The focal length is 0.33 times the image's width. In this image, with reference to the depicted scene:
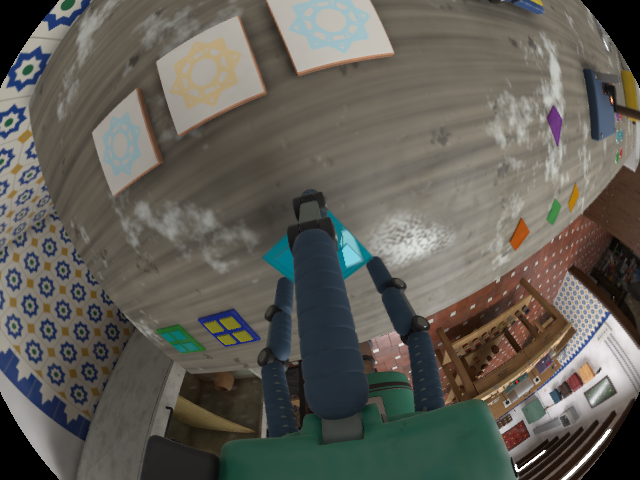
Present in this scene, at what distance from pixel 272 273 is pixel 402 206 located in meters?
0.159

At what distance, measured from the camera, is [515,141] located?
17.3cm

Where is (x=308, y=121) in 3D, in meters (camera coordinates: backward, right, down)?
(-0.165, -0.010, -0.102)

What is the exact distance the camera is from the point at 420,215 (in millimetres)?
215

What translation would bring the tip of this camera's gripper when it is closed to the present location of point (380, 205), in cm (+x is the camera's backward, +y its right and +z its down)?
(-3.1, 5.6, -5.0)

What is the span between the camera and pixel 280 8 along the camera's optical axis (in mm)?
101

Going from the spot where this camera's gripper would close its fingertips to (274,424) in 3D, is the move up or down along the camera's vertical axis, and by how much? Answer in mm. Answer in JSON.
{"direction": "down", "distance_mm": 78}

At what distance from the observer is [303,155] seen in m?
0.179

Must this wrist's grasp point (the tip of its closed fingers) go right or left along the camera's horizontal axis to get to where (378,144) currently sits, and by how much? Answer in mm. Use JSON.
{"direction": "right", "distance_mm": 49}

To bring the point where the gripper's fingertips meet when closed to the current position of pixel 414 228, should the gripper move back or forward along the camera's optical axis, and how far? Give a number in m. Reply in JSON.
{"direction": "forward", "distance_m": 0.046}

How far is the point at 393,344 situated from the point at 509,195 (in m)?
1.942

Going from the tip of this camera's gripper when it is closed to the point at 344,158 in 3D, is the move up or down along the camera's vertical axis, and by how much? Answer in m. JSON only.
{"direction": "up", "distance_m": 0.089}

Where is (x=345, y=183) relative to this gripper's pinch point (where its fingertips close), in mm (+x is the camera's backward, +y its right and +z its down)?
(-18, 19, -68)

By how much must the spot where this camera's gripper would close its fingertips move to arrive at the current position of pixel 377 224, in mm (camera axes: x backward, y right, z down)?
(-41, 55, -31)

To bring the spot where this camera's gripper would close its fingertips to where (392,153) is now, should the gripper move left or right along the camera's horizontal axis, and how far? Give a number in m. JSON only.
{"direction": "right", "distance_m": 0.064}

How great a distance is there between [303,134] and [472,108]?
18.7 centimetres

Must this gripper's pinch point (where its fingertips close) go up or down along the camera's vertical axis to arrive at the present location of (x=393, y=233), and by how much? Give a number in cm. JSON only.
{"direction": "up", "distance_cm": 2.2}

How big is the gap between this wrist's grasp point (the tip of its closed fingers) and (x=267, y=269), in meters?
0.087

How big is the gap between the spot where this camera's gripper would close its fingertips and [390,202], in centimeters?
9.1

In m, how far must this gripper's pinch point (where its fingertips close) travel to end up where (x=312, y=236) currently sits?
0.104
